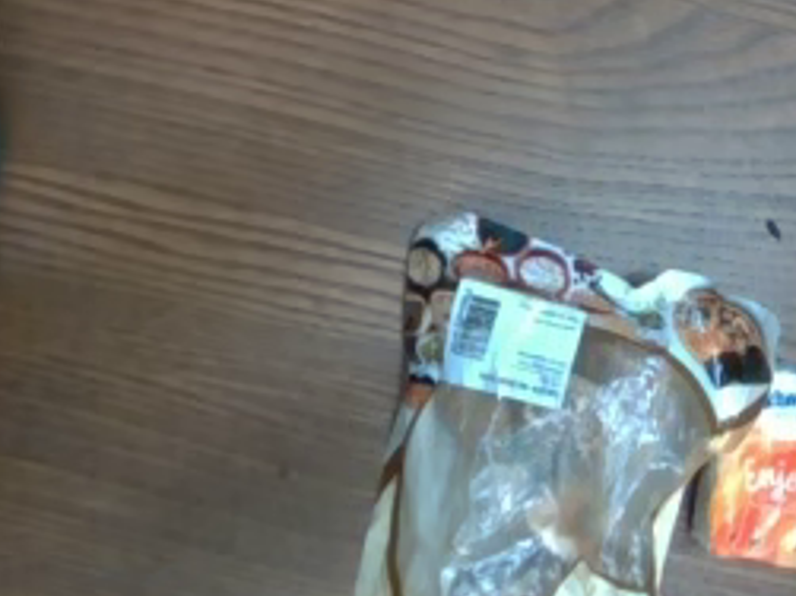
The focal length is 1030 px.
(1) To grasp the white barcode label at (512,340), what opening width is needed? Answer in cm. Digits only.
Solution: 4.8
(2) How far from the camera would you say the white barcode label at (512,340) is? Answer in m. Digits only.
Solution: 0.378
